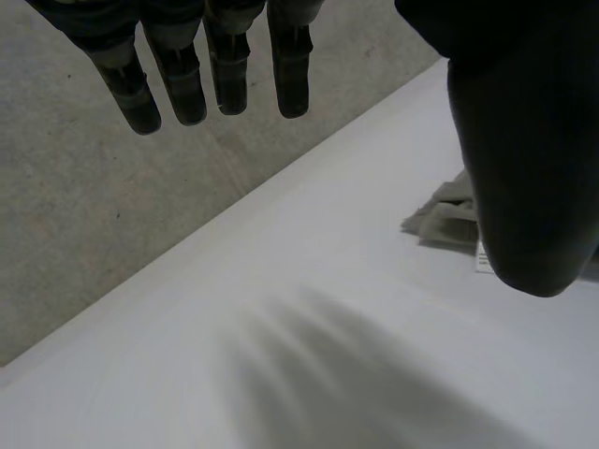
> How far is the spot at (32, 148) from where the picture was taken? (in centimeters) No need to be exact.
56 cm from the camera.
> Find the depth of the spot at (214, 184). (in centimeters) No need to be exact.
Its depth is about 69 cm.
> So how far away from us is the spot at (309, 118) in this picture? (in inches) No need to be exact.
30 in.
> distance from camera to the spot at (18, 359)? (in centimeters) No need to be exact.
It's 59 cm away.
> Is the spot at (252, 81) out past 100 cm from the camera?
No
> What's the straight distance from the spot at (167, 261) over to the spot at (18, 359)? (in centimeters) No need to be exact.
Just about 27 cm.
